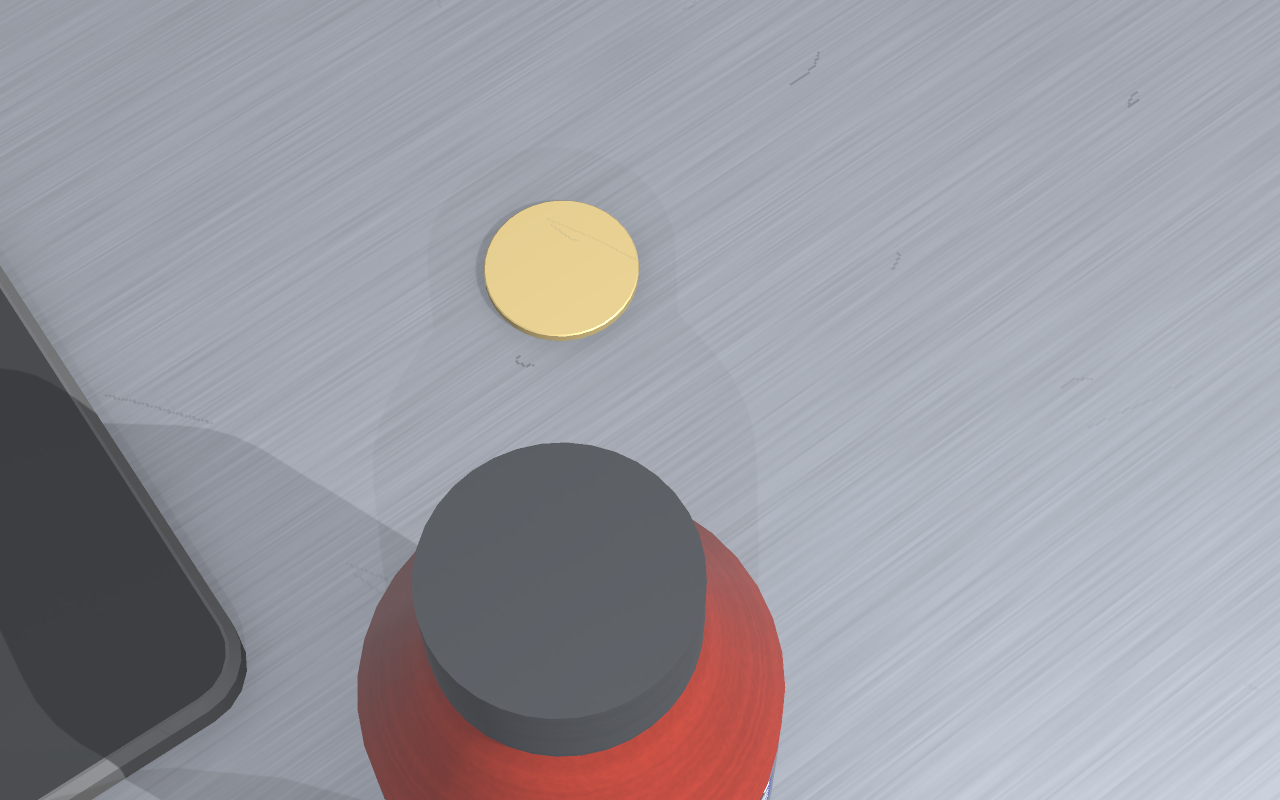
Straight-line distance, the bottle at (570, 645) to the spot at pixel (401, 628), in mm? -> 32
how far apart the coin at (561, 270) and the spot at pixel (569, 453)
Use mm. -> 134
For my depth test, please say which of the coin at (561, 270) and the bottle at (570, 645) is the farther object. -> coin
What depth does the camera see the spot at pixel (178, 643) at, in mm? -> 333
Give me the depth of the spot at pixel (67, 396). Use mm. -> 350
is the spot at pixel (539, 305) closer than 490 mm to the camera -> Yes
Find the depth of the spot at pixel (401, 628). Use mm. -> 250
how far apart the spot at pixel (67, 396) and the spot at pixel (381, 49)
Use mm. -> 83
